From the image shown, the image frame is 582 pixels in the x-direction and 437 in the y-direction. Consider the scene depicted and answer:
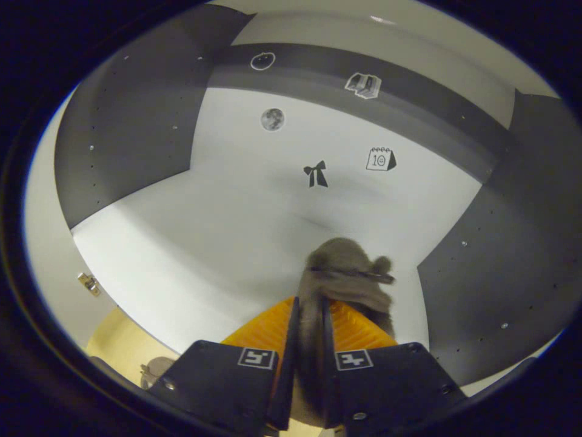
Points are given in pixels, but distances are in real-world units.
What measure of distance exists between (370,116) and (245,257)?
0.267 metres

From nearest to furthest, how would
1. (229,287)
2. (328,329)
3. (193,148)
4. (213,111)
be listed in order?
1. (328,329)
2. (229,287)
3. (213,111)
4. (193,148)

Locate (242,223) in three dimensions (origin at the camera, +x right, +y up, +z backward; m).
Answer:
(-0.074, -0.007, -0.284)

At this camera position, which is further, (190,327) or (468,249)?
(468,249)

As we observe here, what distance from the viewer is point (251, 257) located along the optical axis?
0.233 metres

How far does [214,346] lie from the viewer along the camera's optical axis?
6.4 cm

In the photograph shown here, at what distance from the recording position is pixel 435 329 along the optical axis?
15.7 cm

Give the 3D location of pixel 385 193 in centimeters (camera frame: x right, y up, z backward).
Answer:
(14.1, 4.3, -26.2)

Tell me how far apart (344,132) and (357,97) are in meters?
0.063

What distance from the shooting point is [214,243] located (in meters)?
0.233

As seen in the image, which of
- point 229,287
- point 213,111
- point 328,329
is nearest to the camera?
point 328,329

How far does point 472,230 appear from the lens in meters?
0.180

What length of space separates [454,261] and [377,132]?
237mm

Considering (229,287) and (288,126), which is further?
(288,126)

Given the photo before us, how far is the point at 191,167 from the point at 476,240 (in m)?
0.531

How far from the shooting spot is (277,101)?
247 mm

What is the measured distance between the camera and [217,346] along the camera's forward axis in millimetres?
64

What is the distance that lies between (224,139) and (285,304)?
1.045 ft

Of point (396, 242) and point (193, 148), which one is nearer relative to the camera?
point (396, 242)

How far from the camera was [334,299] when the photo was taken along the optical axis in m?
0.126

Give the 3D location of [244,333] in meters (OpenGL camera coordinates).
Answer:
(-0.028, -0.071, -0.087)

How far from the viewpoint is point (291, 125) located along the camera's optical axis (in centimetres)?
26.2

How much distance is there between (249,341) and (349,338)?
5.2cm
